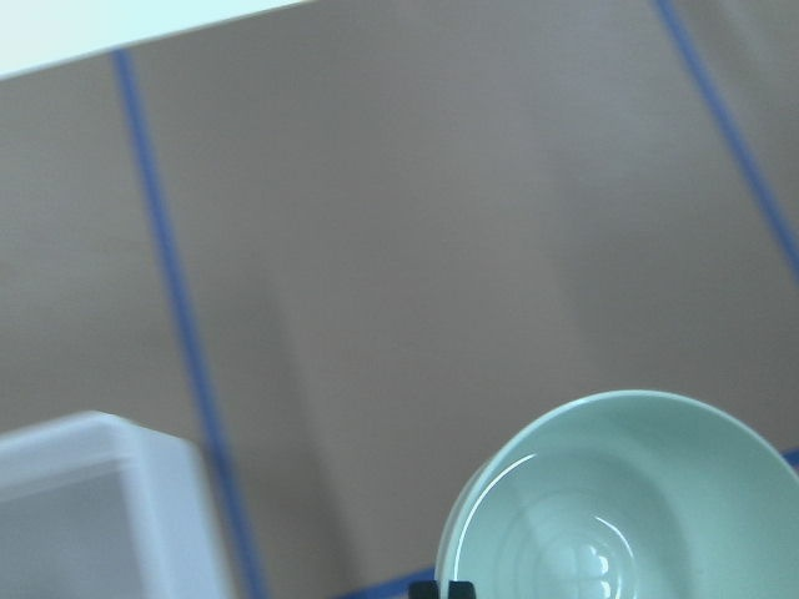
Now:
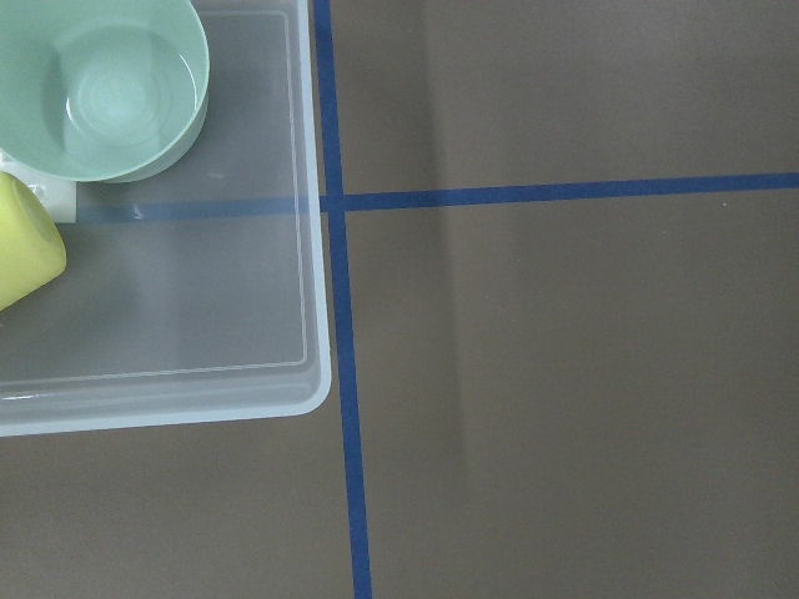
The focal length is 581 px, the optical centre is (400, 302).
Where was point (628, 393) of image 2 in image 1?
out of view
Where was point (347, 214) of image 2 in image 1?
out of view
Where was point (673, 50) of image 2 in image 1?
[582, 381]
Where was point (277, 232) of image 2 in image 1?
out of view
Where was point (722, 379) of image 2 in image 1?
out of view
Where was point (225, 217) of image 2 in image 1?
out of view
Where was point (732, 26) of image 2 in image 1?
[635, 340]
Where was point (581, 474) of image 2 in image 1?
out of view
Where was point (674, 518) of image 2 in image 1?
out of view
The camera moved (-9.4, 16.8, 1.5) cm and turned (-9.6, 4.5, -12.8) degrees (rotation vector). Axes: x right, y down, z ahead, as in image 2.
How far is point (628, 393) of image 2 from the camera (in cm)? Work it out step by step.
Same point in image 1: out of view, so can't triangulate
Depth ≈ 35.1 cm
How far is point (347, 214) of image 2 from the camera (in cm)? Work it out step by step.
Same point in image 1: out of view, so can't triangulate
Depth ≈ 34.2 cm
